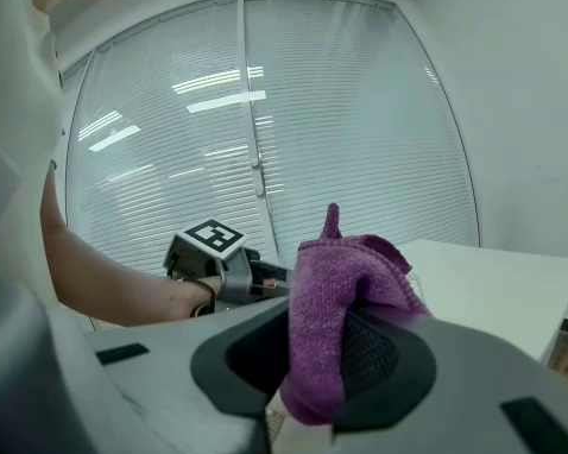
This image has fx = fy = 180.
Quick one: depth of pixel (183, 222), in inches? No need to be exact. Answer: 27in.
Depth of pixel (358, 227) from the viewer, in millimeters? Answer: 682mm.
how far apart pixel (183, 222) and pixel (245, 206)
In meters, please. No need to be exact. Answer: 0.26m.
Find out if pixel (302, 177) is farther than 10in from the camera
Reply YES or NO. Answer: YES.
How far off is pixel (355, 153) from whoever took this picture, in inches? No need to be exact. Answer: 26in.
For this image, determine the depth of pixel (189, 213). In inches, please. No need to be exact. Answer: 26in.
